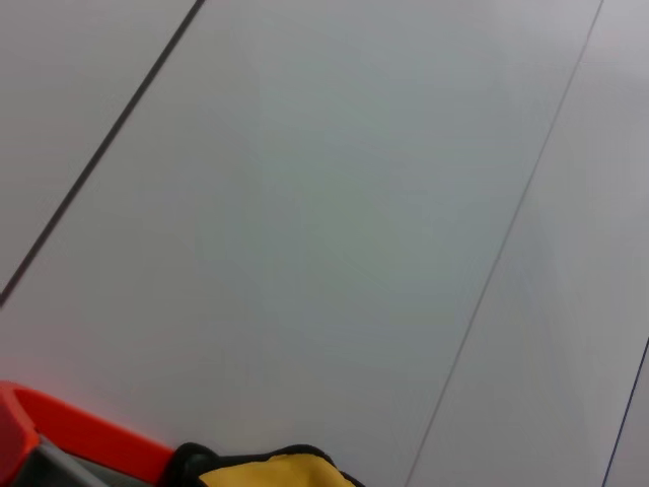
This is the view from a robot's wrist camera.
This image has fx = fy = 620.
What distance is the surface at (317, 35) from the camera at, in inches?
The estimated depth of the surface at (317, 35) from the camera is 19 inches.

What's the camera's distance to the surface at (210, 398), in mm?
Measured from the camera, the surface at (210, 398) is 433 millimetres away.

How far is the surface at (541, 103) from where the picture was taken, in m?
The range from the camera to the surface at (541, 103) is 0.71 metres.

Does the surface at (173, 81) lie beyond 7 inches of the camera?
Yes.

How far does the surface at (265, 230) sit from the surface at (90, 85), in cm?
As the crow flies, the surface at (90, 85) to the surface at (265, 230) is 15 centimetres.

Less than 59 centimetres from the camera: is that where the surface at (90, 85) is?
Yes.

